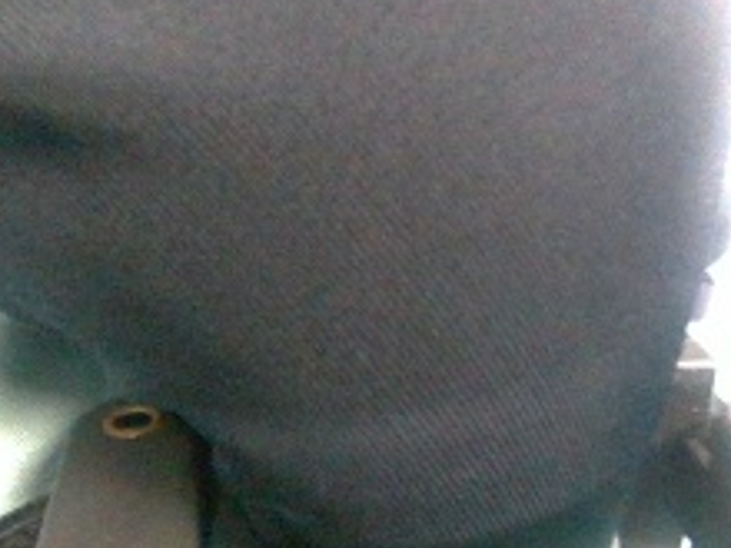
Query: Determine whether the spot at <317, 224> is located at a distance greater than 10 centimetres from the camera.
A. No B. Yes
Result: A
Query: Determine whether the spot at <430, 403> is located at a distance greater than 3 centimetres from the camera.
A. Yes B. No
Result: A
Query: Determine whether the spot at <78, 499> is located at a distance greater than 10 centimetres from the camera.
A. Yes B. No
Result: B
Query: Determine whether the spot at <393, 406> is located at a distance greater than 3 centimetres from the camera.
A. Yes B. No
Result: A
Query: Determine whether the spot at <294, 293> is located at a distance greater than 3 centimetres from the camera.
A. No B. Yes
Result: B
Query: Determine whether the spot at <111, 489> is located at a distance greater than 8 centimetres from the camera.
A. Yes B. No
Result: B
